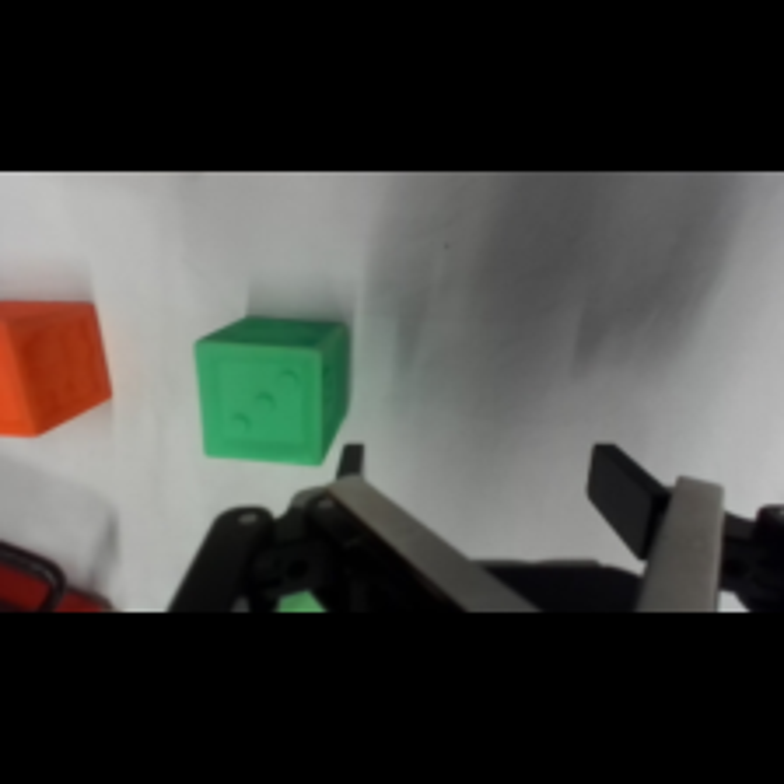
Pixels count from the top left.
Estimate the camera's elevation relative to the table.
21.7cm
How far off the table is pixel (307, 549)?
13.5cm
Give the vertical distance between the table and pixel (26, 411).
4.8cm
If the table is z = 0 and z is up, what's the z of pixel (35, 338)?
3.7cm
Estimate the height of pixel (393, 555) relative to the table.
14.7cm
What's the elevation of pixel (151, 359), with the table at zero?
0.0cm
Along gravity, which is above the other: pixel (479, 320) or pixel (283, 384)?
pixel (283, 384)
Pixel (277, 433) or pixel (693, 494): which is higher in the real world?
pixel (693, 494)
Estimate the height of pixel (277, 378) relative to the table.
5.3cm
